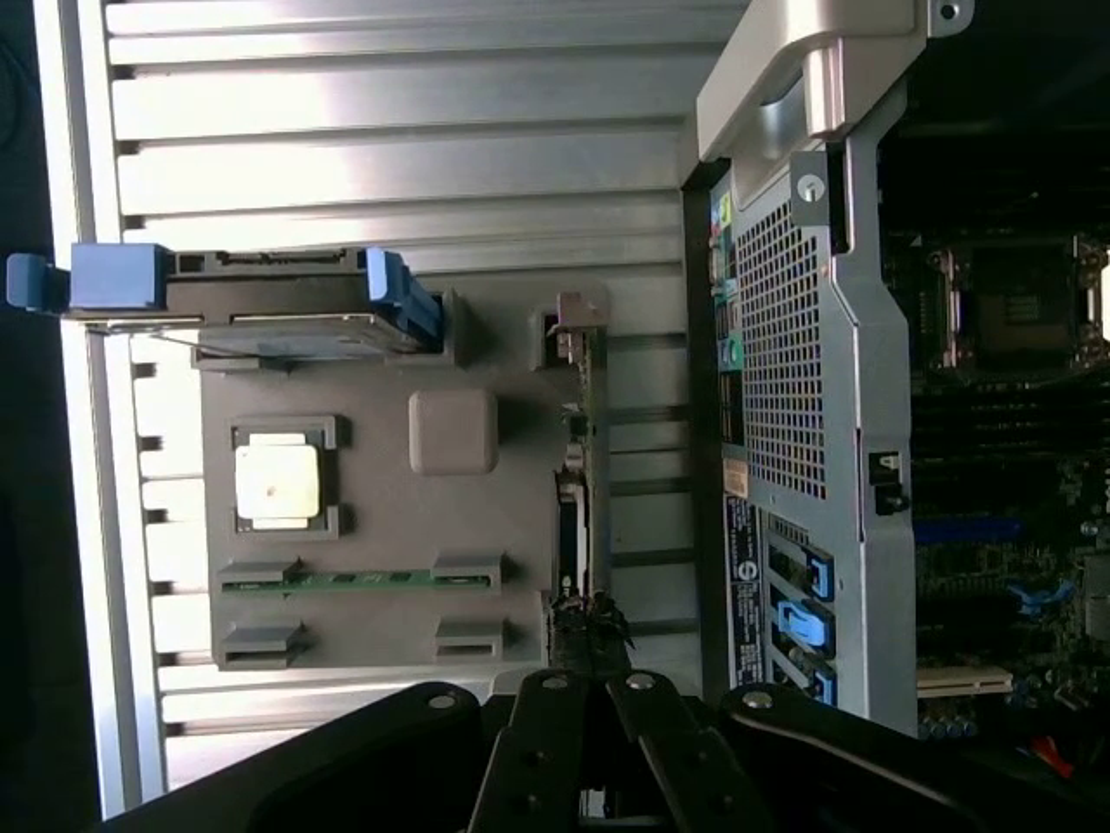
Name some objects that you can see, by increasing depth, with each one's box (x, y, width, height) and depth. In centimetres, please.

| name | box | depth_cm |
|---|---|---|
| green RAM stick | [222, 569, 269, 25] | 35.6 |
| computer motherboard | [881, 137, 229, 640] | 36.0 |

